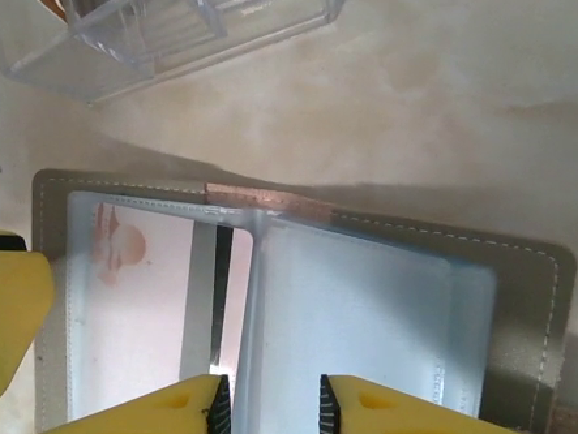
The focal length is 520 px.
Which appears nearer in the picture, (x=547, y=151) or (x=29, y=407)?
(x=547, y=151)

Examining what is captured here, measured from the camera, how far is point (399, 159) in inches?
5.41

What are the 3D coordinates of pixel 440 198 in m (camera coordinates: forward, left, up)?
(0.135, -0.039, 0.005)

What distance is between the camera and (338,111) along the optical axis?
0.142 metres

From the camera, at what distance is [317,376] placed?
0.480 ft

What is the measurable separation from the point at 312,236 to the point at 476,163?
0.046 meters

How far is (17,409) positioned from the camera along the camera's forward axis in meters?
0.220

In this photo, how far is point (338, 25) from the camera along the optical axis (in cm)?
13.8

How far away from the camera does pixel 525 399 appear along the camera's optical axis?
13.0 cm

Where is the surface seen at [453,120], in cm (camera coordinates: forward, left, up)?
(13.0, -4.2, 2.4)

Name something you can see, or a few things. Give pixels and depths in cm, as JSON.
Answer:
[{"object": "pale card", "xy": [150, 305], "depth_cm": 16.5}]

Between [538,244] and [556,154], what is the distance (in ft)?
0.073

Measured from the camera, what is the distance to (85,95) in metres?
0.178

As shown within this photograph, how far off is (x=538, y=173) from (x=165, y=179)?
111mm

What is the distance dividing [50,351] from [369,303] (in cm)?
12.7

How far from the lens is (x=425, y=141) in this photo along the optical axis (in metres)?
0.134

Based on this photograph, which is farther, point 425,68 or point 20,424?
point 20,424

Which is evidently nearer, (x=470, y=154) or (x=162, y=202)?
(x=470, y=154)
